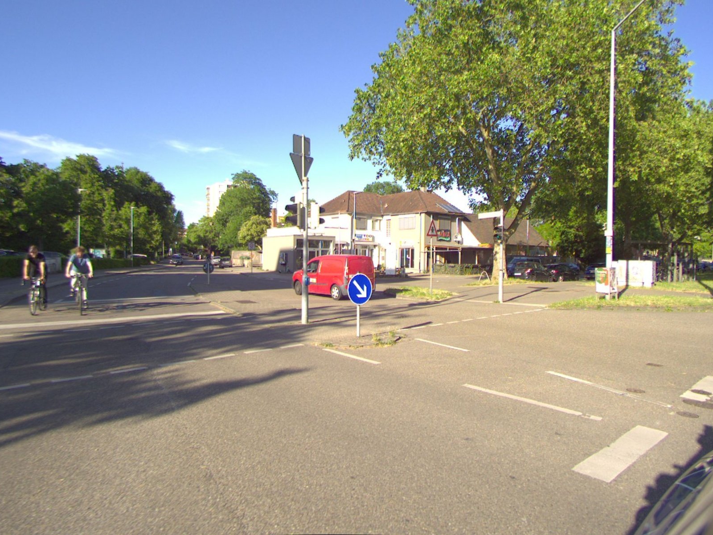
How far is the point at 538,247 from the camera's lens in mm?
55442

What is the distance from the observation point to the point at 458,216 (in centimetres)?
5160

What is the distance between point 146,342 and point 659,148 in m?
24.1

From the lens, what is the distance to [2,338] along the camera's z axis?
7.91m

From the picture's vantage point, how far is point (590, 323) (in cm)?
1106

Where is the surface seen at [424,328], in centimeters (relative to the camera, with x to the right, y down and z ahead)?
(151, 132, 1004)

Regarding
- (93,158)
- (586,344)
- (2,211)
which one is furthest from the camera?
(93,158)

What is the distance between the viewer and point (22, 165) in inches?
2289

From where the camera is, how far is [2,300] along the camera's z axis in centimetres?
1318

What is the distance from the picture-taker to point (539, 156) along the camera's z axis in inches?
1073

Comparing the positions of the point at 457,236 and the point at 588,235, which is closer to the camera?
the point at 457,236

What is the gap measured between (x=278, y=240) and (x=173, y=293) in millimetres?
28068

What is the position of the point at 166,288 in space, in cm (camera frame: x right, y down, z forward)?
(-912, 97, 2079)

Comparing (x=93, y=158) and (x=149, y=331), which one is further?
(x=93, y=158)

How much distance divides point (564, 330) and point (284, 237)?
3741 centimetres

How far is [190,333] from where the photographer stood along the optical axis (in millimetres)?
8974

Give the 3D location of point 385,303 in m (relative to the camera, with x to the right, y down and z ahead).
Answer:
(1.00, 1.21, 15.47)

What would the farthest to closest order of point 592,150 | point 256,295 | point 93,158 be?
point 93,158 → point 592,150 → point 256,295

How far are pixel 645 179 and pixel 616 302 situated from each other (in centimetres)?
1228

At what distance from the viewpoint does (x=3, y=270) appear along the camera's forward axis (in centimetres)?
2336

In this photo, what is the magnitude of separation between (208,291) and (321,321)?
9639 mm

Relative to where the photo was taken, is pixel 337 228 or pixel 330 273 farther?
pixel 337 228

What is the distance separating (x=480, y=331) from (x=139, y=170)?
267ft
